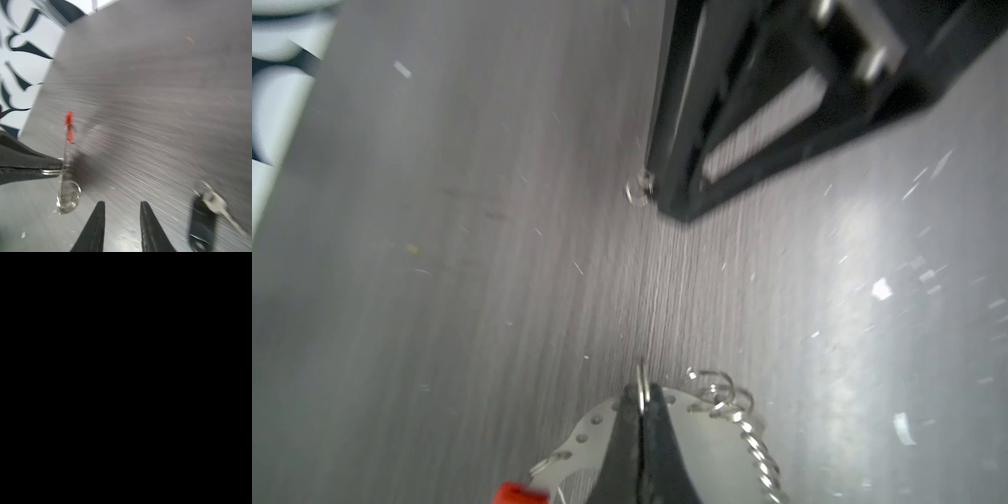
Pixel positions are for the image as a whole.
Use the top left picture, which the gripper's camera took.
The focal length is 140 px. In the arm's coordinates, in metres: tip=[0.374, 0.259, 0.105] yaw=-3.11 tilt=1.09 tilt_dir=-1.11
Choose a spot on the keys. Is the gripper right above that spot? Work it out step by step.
Keys: at (202, 217)
Going straight down, the gripper lands at: (169, 206)
Gap right in the picture ≈ 0.032 m
Gap up in the picture ≈ -0.010 m
Picture right, in the arm's axes = (cos(yaw), sin(yaw)) = (cos(-3.11), sin(-3.11)) = (-1.000, -0.032)
Picture up, in the arm's axes = (-sin(yaw), cos(yaw)) = (0.032, -1.000)
Move = gap right × picture right + gap up × picture up = 0.032 × (-1.000, -0.032) + (-0.010) × (0.032, -1.000) = (-0.032, 0.009) m
Target = tip + move = (0.374, 0.259) + (-0.032, 0.009) = (0.342, 0.268) m
Length of the move = √((-0.032)² + 0.009²) = 0.033 m
Lined up (within 0.02 m)? 0.033 ≥ 0.02, so no
